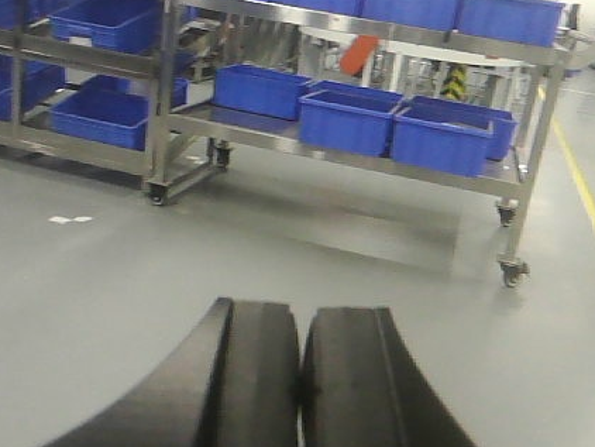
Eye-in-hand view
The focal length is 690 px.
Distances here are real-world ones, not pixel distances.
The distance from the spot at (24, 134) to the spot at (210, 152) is 0.82 metres.
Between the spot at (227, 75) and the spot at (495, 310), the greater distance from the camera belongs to the spot at (227, 75).
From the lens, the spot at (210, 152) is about 3.32 metres away.
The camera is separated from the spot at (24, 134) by 2.95 metres.
